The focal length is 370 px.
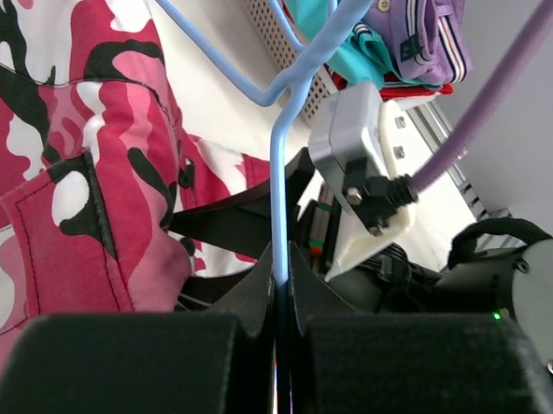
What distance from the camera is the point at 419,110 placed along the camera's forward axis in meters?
0.665

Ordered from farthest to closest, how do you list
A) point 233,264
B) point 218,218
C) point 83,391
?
point 233,264, point 218,218, point 83,391

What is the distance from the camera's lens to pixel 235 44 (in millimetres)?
524

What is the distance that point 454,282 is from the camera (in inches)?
7.03

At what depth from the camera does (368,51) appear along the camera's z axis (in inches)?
16.71

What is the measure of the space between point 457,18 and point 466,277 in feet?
1.416

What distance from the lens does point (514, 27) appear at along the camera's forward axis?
23.52 inches

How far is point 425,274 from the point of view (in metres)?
0.207

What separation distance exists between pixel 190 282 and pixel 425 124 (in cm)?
59.6

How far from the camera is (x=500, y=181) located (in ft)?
2.351

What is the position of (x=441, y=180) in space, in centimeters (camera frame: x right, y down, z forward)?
(30.3, -4.9, 66.1)

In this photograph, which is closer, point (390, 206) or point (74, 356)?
point (74, 356)

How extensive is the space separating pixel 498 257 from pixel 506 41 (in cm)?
62.5

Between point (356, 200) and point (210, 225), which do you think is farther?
point (210, 225)

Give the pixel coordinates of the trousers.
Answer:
(59, 166)

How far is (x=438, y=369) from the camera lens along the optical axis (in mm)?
31

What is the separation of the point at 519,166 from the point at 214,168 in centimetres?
59.8

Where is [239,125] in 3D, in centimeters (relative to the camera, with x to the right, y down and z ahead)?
(-4.8, -10.7, 48.0)
